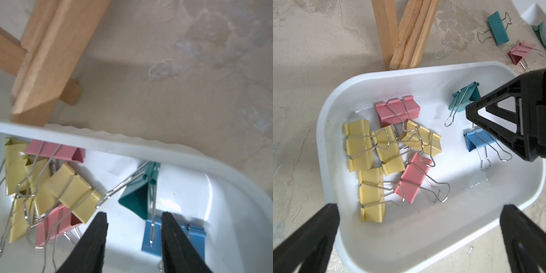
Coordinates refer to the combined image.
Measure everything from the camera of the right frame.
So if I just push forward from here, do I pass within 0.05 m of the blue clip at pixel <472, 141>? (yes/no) no
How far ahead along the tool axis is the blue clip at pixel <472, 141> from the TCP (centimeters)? roughly 13.9 cm
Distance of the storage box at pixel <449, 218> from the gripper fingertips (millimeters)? roughly 125 mm
